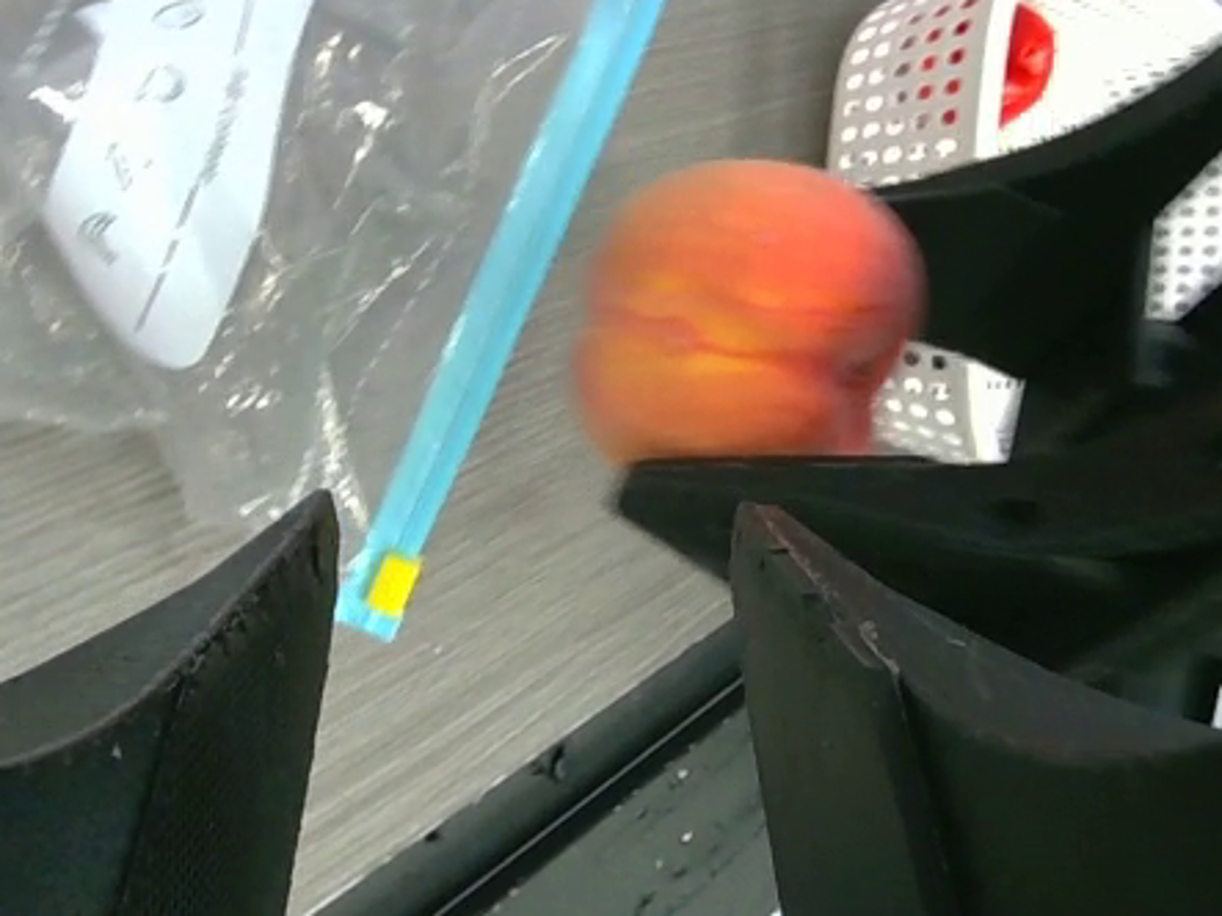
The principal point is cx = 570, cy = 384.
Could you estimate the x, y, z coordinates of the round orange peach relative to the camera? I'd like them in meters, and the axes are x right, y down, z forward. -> (0.034, -0.014, 0.202)
